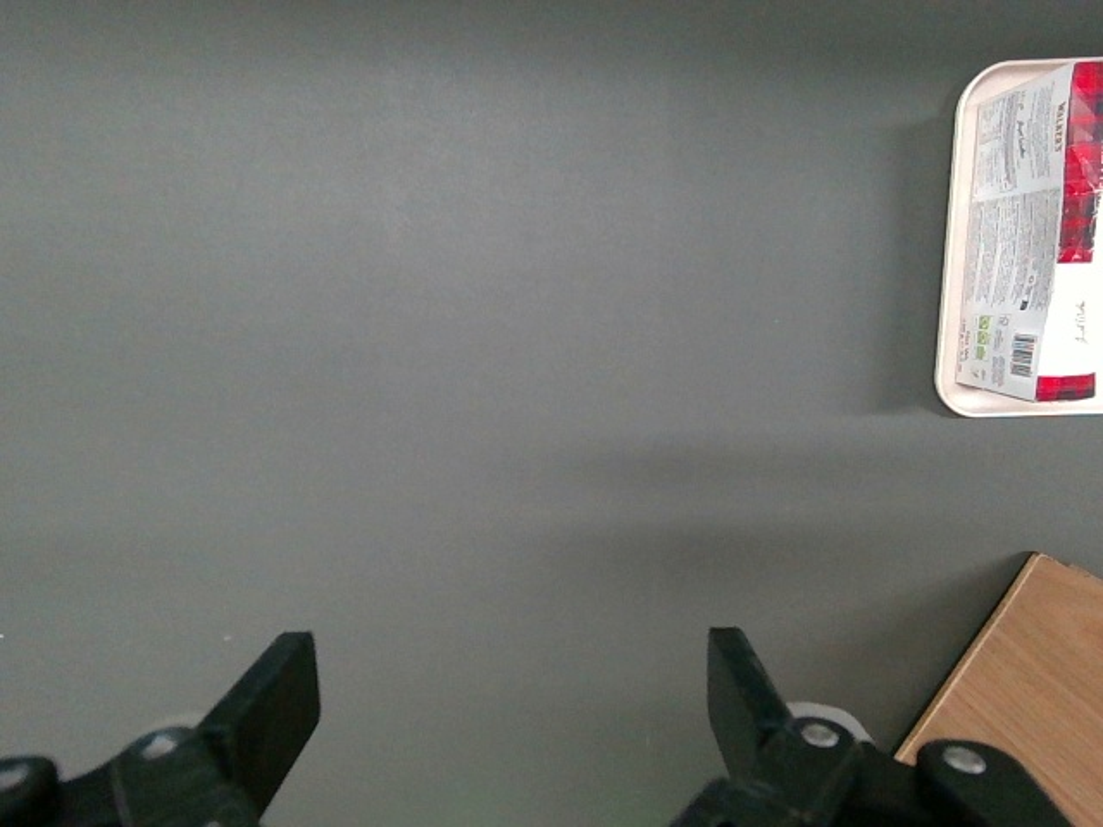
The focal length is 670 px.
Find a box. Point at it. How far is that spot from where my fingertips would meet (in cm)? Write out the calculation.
Where the fingertips would meet: at (506, 636), depth ~ 16.3 cm
Box: at (1031, 224), depth ~ 45.1 cm
Forward = object depth - fingertip depth = 45.1 - 16.3 = 28.8 cm
Right of the fingertips ~ 33.5 cm
Down from the fingertips ~ -18.7 cm
Total distance = sqrt(forward**2 + right**2 + down**2) = sqrt(28.8**2 + 33.5**2 + (-18.7)**2) = 48.0 cm
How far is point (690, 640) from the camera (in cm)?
59.1
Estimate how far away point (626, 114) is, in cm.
50.7
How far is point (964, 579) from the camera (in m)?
0.576
